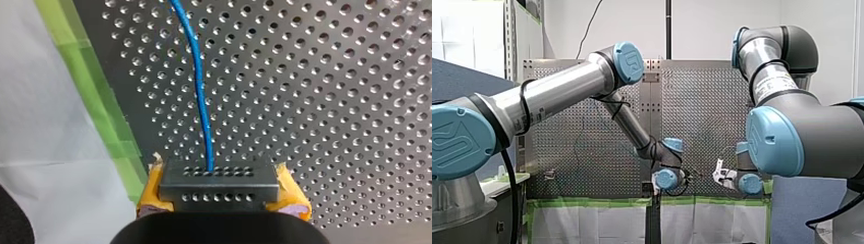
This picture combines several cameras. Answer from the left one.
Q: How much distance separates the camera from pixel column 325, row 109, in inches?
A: 13.2 inches
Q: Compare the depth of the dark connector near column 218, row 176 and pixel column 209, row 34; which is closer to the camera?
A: The dark connector near column 218, row 176
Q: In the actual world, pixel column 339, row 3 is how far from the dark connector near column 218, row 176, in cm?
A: 22.6 centimeters
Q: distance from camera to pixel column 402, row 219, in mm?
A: 400 millimeters
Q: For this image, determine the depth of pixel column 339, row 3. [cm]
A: 27.9 centimeters
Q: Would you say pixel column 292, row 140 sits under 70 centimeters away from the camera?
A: Yes
